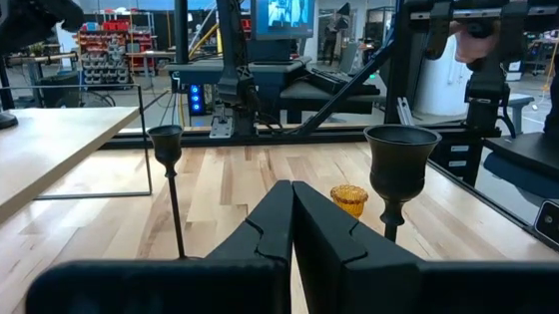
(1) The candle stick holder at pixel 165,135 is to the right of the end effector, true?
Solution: no
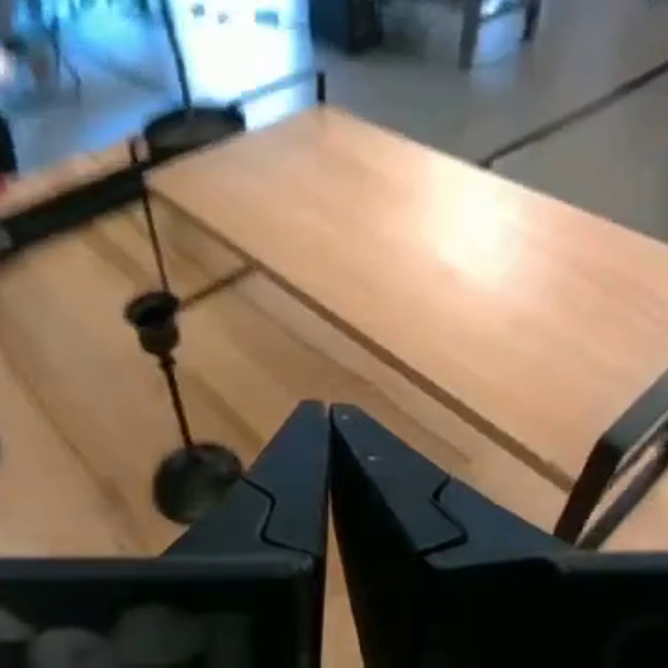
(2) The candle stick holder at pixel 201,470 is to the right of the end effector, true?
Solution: no
